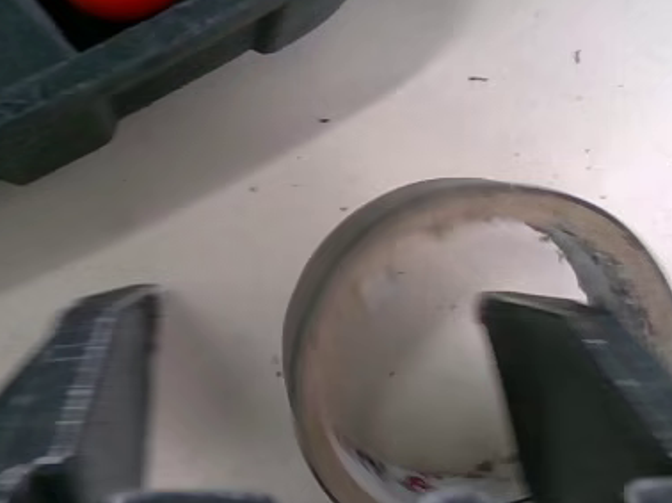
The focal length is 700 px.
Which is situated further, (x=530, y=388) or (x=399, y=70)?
(x=399, y=70)

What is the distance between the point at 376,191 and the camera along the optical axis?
0.123 meters

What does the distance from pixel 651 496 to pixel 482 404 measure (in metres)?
0.053

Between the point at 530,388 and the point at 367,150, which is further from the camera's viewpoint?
the point at 367,150

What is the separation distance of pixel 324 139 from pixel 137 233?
36mm

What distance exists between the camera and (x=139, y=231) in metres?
0.114

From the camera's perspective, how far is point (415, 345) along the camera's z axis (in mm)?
115

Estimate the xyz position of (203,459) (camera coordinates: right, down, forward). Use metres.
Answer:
(-0.020, 0.032, 0.106)

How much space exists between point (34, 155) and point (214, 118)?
3.2 cm

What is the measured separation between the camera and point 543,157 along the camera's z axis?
0.131 metres

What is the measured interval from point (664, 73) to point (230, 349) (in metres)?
0.097

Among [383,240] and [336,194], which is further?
[336,194]

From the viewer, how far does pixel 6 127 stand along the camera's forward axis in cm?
8.7

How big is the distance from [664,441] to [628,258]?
0.042 m

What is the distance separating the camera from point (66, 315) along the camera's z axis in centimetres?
9.2

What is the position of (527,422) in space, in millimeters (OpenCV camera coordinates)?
(27, 24, 103)

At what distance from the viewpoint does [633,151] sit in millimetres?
135

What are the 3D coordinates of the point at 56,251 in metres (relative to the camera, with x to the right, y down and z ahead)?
(-0.045, 0.000, 0.111)

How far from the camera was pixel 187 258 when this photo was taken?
0.376 ft

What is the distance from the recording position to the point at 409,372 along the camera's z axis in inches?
4.46

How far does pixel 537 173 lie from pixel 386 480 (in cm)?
6.1
